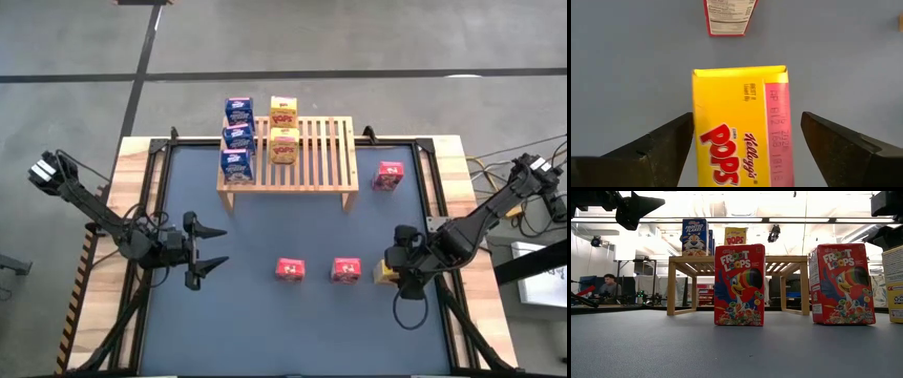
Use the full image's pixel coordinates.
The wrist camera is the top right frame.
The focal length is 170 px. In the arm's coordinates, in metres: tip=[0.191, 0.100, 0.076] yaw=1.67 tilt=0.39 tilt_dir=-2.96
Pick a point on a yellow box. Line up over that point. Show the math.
Yellow box: pixel (739, 129)
Spot straight below the gripper: (751, 122)
Gap right in the picture ≈ -0.008 m
Gap up in the picture ≈ 0.002 m
Picture right, in the arm's axes = (cos(yaw), sin(yaw)) = (cos(1.67), sin(1.67)) = (-0.099, 0.995)
Picture up, in the arm's axes = (-sin(yaw), cos(yaw)) = (-0.995, -0.099)
Move = gap right · picture right + gap up · picture up = -0.008 · (-0.099, 0.995) + 0.002 · (-0.995, -0.099) = (-0.001, -0.008) m
Goal = tip + move = (0.191, 0.100) + (-0.001, -0.008) = (0.190, 0.092) m
Length of the move = √((-0.001)² + (-0.008)²) = 0.008 m
Lined up to begin with (within 0.02 m)? 0.008 < 0.02, so yes
